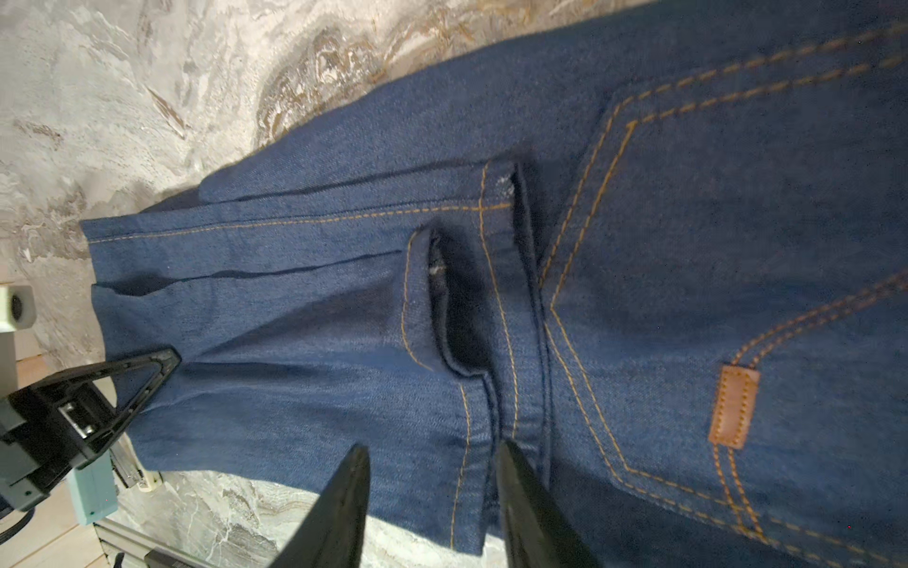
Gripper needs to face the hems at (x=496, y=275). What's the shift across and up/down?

26 mm right and 26 mm up.

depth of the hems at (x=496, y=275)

143 mm or so.

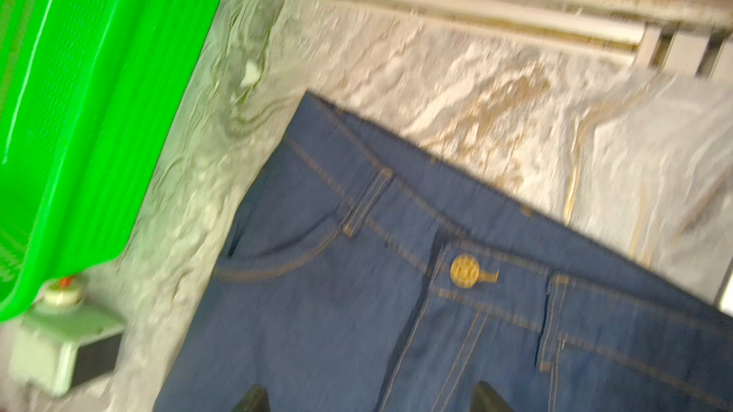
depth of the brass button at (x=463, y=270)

232 mm or so.

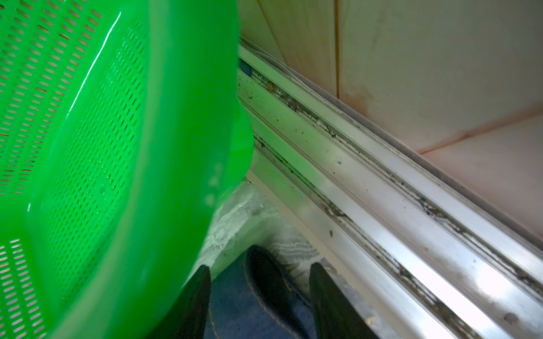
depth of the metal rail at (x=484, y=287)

97 mm or so.

